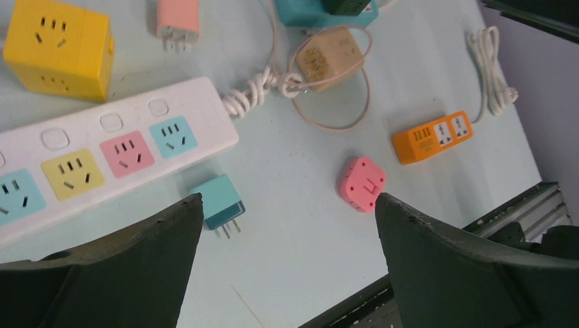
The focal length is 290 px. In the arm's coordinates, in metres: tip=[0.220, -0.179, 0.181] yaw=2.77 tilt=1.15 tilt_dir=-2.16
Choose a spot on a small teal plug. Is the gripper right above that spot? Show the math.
Small teal plug: at (217, 202)
Where the gripper would land: (219, 217)
Error right in the picture ≈ -0.002 m
Error up in the picture ≈ 0.014 m
Picture right, in the arm's axes = (cos(yaw), sin(yaw)) = (cos(2.77), sin(2.77)) = (-0.932, 0.363)
Picture up, in the arm's axes = (-sin(yaw), cos(yaw)) = (-0.363, -0.932)
Move = error right × picture right + error up × picture up = -0.002 × (-0.932, 0.363) + 0.014 × (-0.363, -0.932) = (-0.003, -0.014) m
Goal = tip + move = (0.220, -0.179) + (-0.003, -0.014) = (0.217, -0.193) m
Distance to move = √((-0.003)² + (-0.014)²) = 0.014 m
Lined up (within 0.02 m)? 0.014 < 0.02, so yes
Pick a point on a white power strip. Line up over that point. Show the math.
White power strip: at (116, 147)
Where the gripper would land: (219, 217)
Error right in the picture ≈ -0.093 m
Error up in the picture ≈ 0.057 m
Picture right, in the arm's axes = (cos(yaw), sin(yaw)) = (cos(2.77), sin(2.77)) = (-0.932, 0.363)
Picture up, in the arm's axes = (-sin(yaw), cos(yaw)) = (-0.363, -0.932)
Move = error right × picture right + error up × picture up = -0.093 × (-0.932, 0.363) + 0.057 × (-0.363, -0.932) = (0.066, -0.087) m
Goal = tip + move = (0.220, -0.179) + (0.066, -0.087) = (0.286, -0.266) m
Distance to move = √(0.066² + (-0.087)²) = 0.109 m
Lined up before the move (within 0.02 m)? 0.109 ≥ 0.02, so no
